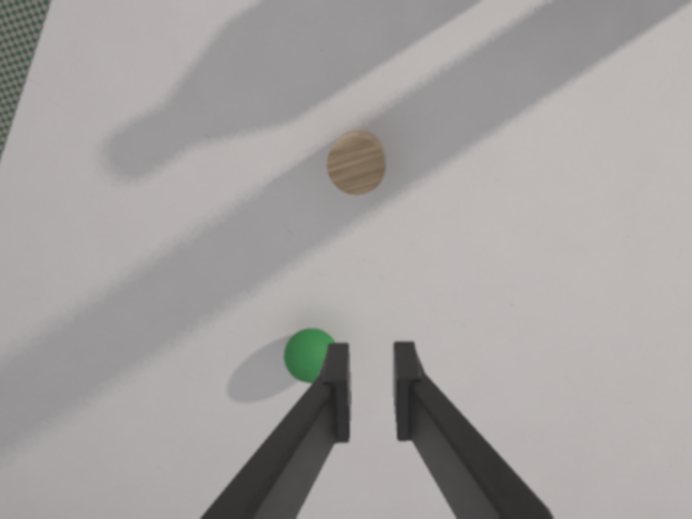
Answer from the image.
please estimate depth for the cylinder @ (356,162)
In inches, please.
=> 13.8
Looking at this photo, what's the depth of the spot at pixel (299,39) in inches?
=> 14.1
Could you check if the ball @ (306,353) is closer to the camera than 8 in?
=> No.
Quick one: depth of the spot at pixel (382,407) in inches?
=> 18.1
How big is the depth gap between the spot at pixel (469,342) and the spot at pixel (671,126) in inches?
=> 2.8
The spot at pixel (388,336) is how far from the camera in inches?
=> 17.1
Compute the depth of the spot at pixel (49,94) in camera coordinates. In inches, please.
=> 15.1
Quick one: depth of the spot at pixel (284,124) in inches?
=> 14.9
